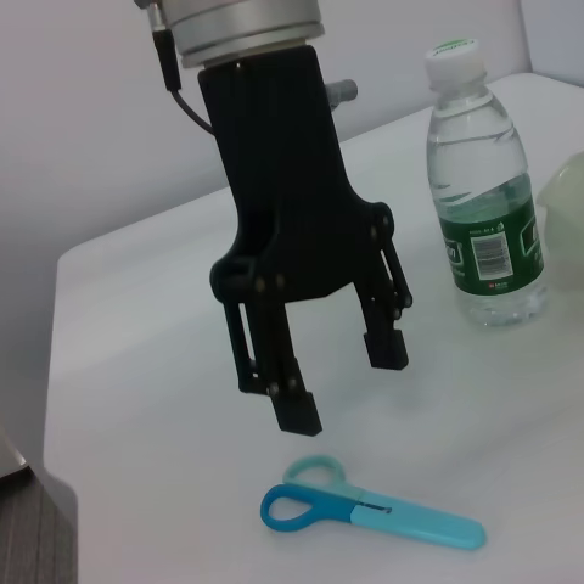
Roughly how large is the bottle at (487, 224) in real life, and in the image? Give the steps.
Physical size ~ 17.7 cm
Edges: (454, 42), (505, 323)
Size in the image = sqrt((505 - 454)**2 + (323 - 42)**2) = 286 px
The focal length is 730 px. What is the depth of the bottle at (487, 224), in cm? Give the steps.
Distance from the camera = focal length * physical size / size in the image = 730 * 17.7 / 286 = 45.2 cm
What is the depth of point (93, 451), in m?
0.492
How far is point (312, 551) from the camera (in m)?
0.372
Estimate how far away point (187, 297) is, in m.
0.647
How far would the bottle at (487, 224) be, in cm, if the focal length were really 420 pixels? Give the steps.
Distance from the camera = focal length * physical size / size in the image = 420 * 17.7 / 286 = 26.0 cm
